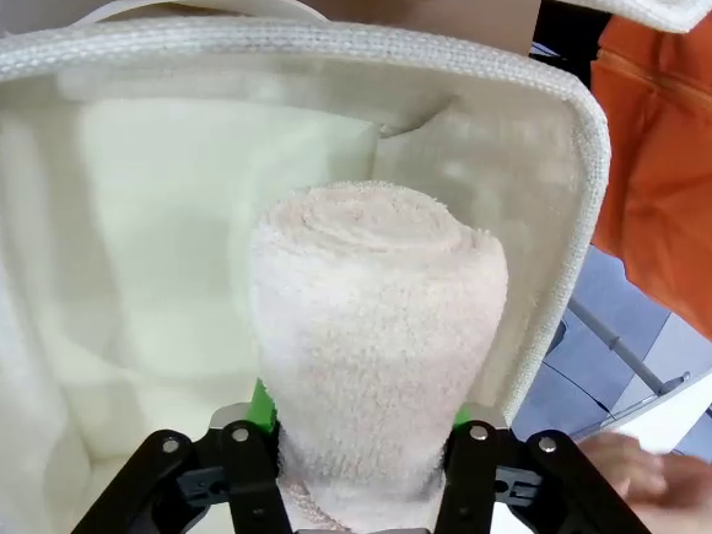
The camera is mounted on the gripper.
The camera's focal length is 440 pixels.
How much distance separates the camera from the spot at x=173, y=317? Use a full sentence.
In this image, the depth of the spot at x=173, y=317 is roughly 22.2 centimeters.

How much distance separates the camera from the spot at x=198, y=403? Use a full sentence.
In this image, the depth of the spot at x=198, y=403 is roughly 25.8 centimeters.

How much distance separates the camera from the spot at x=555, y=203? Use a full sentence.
In this image, the depth of the spot at x=555, y=203 is roughly 13.0 centimeters.

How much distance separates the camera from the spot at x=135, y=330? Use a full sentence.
In this image, the depth of the spot at x=135, y=330 is roughly 21.6 centimeters.

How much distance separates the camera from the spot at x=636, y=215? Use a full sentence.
In this image, the depth of the spot at x=636, y=215 is roughly 30.9 centimeters.

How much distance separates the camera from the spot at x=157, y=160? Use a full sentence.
In this image, the depth of the spot at x=157, y=160 is roughly 17.7 centimeters.

